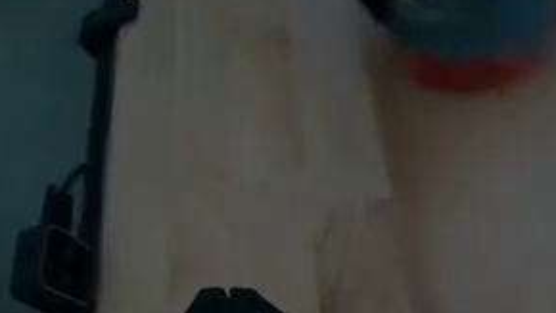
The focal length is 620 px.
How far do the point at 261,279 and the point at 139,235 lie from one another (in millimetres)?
99

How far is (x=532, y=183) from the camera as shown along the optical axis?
12.84 inches

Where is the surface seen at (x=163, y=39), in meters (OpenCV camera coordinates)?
(-0.094, -0.094, 0.503)

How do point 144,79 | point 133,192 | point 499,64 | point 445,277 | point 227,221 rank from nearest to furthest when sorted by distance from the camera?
point 445,277
point 499,64
point 227,221
point 133,192
point 144,79

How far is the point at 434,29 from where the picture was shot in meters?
0.35

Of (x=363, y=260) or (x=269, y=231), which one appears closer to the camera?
(x=363, y=260)

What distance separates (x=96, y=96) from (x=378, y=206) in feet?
0.86

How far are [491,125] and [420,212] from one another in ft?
0.19

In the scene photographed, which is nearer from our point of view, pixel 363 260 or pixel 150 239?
pixel 363 260

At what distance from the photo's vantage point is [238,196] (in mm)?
390

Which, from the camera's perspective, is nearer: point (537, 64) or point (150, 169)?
point (537, 64)

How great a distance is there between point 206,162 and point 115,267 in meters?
0.09

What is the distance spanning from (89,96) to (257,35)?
15.3 centimetres

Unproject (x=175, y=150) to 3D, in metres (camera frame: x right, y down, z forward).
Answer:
(-0.073, -0.004, 0.433)

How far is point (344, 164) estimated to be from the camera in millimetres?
373

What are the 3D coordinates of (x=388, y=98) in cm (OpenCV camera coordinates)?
(6.2, -3.3, 38.5)

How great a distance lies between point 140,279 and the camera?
385 millimetres

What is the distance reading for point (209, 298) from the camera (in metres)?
0.10

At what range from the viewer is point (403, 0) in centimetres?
36.5

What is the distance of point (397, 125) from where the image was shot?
1.225ft

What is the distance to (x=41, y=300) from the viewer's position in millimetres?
353

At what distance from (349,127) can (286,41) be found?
0.09m

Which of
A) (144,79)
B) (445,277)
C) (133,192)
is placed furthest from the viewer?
(144,79)
